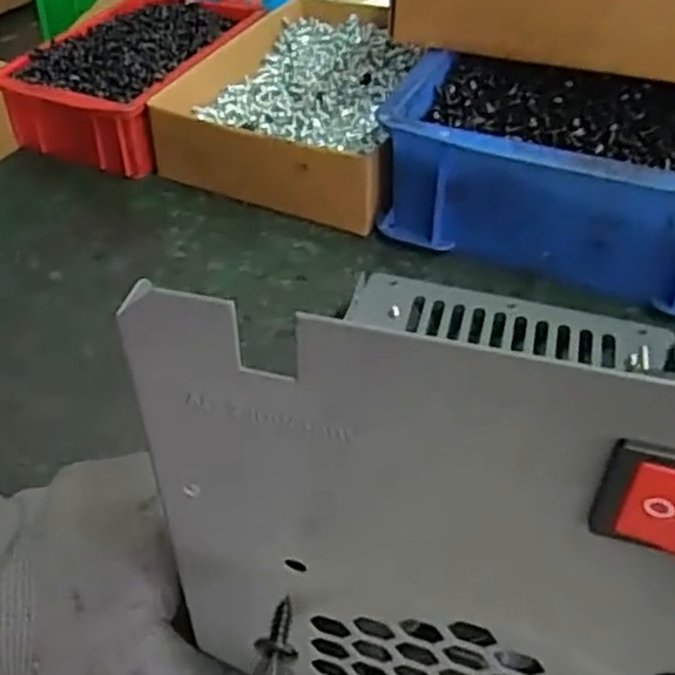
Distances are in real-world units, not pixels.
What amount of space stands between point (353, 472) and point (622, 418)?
5.3 cm

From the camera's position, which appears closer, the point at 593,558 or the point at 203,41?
the point at 593,558

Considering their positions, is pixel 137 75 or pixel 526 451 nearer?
pixel 526 451

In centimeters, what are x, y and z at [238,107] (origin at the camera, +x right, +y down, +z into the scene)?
(-7.1, -16.7, 54.8)

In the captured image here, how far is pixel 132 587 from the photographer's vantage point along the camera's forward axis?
233mm

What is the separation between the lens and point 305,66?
0.595m

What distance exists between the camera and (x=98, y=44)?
0.558m

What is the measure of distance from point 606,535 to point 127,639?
0.470 feet

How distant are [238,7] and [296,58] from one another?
2.66 inches

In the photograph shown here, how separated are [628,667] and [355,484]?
7.0 centimetres

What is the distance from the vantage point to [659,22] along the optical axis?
0.441 meters

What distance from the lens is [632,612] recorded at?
0.168 metres

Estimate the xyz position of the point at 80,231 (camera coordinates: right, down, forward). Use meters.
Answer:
(-0.164, -0.067, 0.477)

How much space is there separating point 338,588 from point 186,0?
0.563m

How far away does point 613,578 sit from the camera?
16.1 centimetres

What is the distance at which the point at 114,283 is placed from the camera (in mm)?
447

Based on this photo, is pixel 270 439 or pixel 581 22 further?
pixel 581 22

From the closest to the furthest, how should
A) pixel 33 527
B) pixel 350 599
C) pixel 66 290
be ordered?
pixel 350 599 → pixel 33 527 → pixel 66 290

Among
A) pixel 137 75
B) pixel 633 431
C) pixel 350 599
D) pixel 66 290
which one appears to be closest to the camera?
pixel 633 431

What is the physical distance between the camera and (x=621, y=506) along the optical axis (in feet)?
0.472

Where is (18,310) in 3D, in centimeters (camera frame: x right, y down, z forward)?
(-18.2, -1.5, 42.6)

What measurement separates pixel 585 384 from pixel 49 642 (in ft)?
0.569

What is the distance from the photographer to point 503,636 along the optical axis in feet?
0.613
